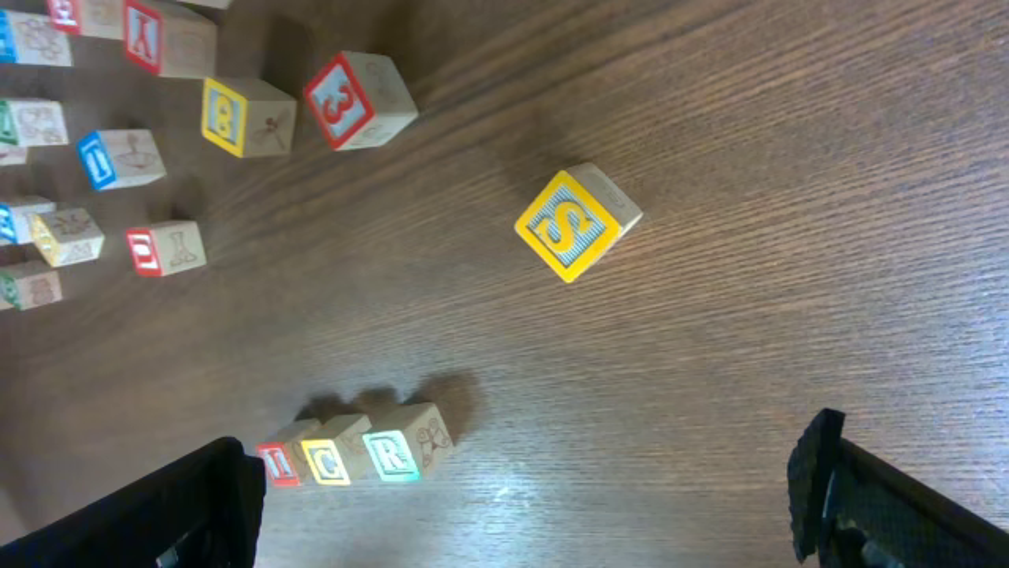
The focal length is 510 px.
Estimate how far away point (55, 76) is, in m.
0.363
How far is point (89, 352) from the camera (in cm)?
47.1
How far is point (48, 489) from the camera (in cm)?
64.4
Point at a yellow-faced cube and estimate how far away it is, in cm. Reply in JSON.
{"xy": [338, 458], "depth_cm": 29.1}
